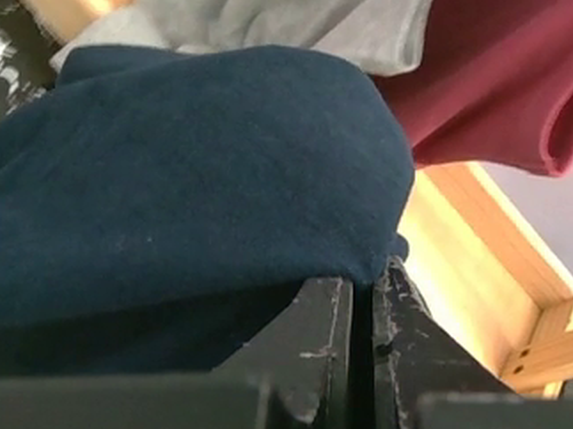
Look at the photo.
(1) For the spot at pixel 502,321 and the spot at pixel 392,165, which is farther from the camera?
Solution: spot at pixel 502,321
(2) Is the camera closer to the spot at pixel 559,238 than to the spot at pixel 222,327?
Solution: No
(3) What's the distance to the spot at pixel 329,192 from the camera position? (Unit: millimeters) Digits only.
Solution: 135
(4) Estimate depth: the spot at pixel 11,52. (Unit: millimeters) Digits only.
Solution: 502
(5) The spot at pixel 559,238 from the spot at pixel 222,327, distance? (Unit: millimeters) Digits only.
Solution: 709
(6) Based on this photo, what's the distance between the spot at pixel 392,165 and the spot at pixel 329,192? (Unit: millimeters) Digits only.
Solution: 16
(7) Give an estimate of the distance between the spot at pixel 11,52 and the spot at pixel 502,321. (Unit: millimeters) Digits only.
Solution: 488
